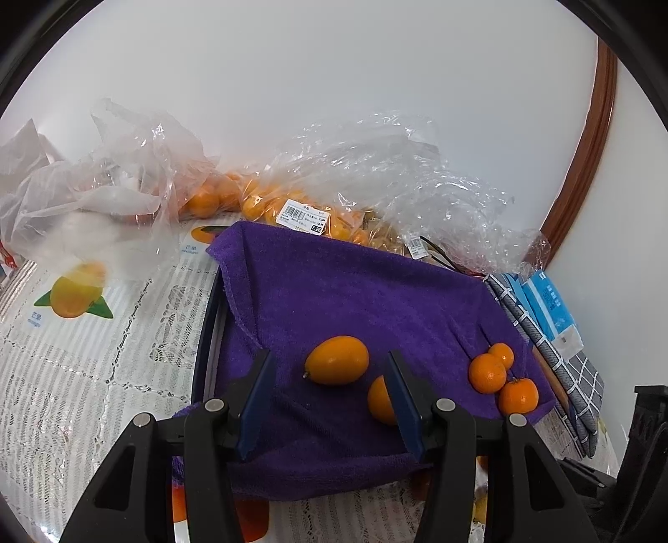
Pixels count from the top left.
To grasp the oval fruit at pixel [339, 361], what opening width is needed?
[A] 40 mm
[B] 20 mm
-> [A]
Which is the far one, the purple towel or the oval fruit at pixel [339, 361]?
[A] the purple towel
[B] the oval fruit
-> [A]
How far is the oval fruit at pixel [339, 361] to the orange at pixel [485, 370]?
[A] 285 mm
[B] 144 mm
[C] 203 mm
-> [B]
